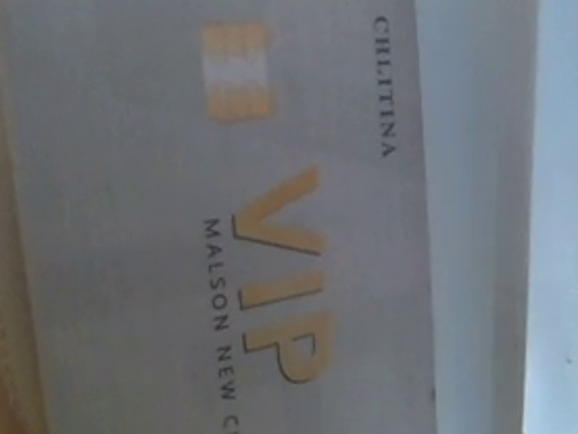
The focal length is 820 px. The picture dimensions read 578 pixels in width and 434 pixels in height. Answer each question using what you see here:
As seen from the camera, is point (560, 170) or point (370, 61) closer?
point (370, 61)

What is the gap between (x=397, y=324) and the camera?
106mm

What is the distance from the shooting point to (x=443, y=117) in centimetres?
10.5

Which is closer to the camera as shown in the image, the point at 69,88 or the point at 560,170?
the point at 69,88

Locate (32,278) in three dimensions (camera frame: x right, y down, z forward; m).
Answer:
(-0.027, 0.007, 0.087)

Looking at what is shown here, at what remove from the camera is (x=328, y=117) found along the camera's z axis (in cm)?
10.0

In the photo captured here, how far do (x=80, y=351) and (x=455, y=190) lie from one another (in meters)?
0.050

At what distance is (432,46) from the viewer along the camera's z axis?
4.15 inches

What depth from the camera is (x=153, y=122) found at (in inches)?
3.54

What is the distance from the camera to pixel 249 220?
95 millimetres

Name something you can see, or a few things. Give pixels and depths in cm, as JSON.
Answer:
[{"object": "silver-grey VIP card", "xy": [226, 345], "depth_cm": 9.5}]

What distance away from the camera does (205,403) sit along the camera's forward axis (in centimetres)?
9.4

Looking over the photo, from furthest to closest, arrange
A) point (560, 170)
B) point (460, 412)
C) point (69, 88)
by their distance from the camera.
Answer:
point (560, 170) > point (460, 412) > point (69, 88)

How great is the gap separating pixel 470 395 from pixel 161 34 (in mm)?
59

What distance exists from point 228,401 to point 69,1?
48 millimetres

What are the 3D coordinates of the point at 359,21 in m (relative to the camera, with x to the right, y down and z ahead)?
(0.009, -0.024, 0.102)

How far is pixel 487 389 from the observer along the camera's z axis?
0.103m

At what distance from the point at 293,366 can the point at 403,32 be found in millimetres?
44
